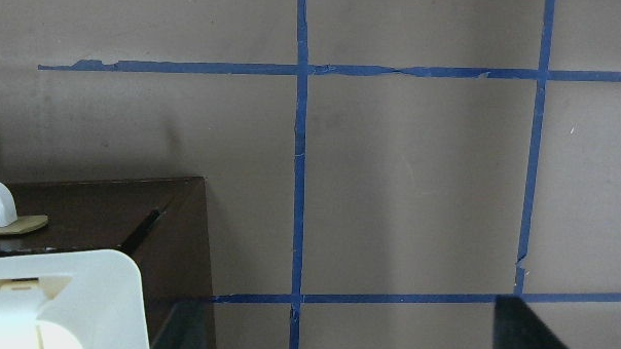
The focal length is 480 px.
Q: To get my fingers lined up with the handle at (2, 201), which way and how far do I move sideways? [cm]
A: left: 23.6
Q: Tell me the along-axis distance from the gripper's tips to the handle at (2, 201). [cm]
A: 18.6
